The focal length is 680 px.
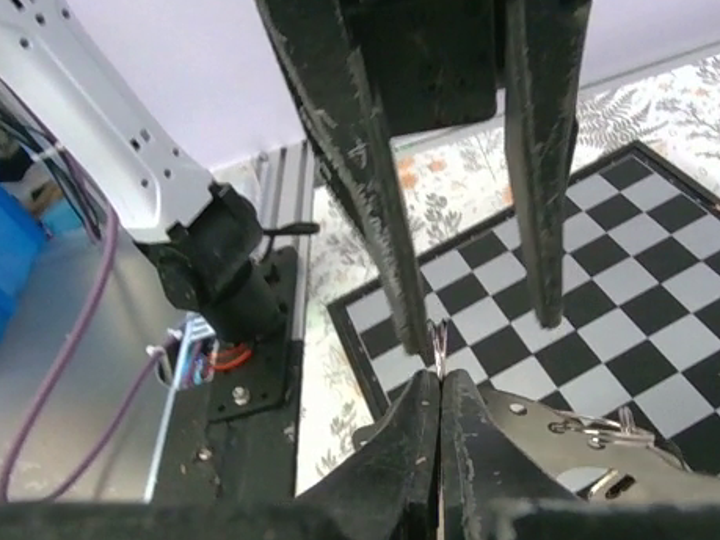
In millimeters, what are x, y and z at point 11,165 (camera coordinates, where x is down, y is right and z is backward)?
(-133, -443, -937)

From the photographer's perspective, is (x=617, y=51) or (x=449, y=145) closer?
(x=449, y=145)

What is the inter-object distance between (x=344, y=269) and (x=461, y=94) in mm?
455

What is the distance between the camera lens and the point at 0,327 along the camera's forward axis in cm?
80.7

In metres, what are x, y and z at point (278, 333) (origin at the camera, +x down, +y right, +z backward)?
(0.057, -0.070, -0.615)

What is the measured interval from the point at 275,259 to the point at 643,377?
387 mm

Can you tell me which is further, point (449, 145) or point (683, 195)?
point (449, 145)

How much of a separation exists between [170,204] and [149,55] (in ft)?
1.184

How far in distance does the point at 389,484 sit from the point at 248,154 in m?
0.831

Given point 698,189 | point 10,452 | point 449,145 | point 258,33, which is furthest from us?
point 258,33

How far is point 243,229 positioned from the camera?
55.8 cm

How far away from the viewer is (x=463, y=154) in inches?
27.80

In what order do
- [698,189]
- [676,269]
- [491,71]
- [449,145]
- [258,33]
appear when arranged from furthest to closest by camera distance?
[258,33] → [449,145] → [698,189] → [676,269] → [491,71]

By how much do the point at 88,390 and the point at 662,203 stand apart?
0.550 metres

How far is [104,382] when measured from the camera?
2.226 ft

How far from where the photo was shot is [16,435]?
0.649m

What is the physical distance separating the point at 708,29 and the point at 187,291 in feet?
2.139

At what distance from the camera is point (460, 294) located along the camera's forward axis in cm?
54.1

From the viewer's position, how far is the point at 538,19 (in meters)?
0.152

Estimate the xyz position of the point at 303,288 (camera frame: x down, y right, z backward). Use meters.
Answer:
(0.018, -0.051, -0.661)

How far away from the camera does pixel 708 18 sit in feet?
2.457

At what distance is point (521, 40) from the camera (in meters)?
0.155

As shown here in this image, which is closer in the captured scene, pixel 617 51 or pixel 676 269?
pixel 676 269
